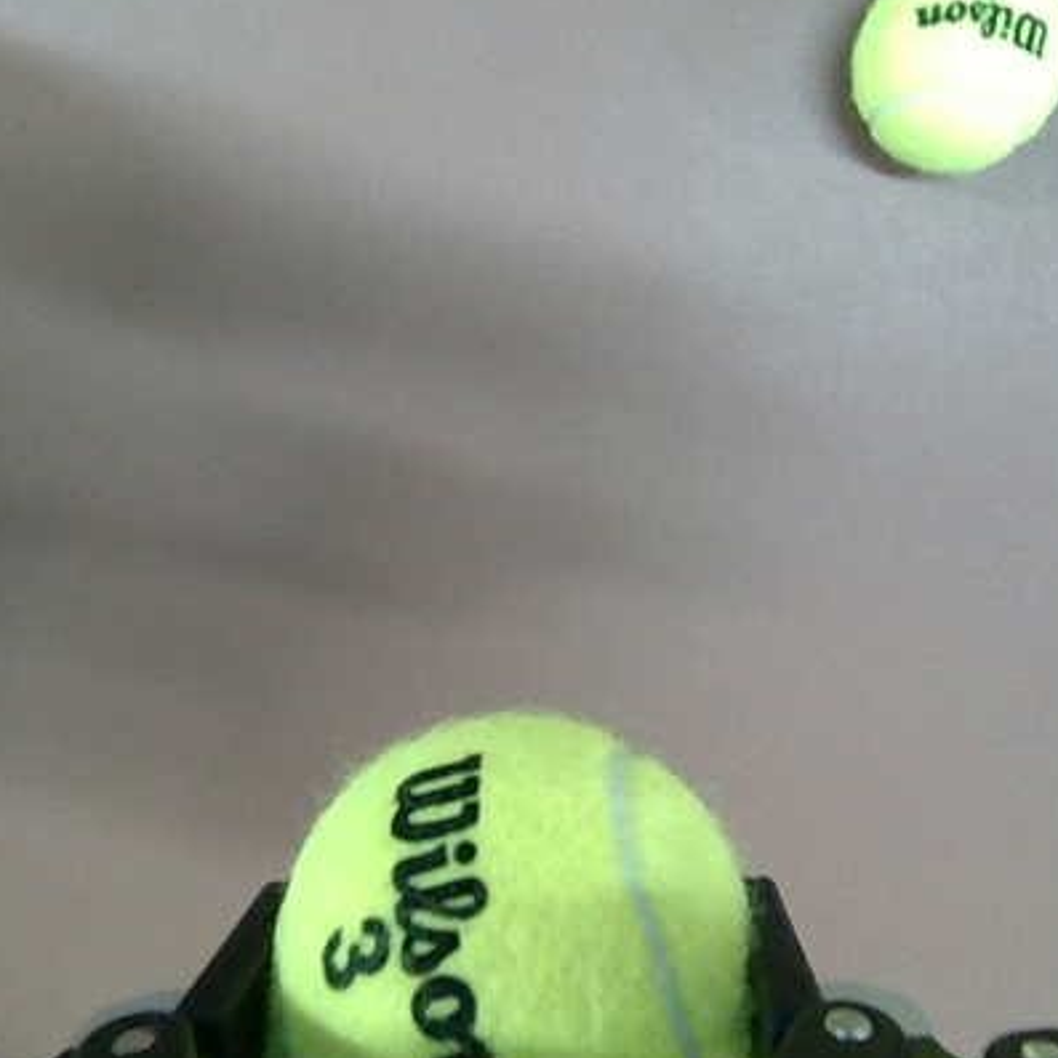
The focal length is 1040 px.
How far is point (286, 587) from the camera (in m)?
0.447
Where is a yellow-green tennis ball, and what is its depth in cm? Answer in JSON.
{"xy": [513, 942], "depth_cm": 10.8}
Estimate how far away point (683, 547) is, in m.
0.426
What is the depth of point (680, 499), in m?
0.421
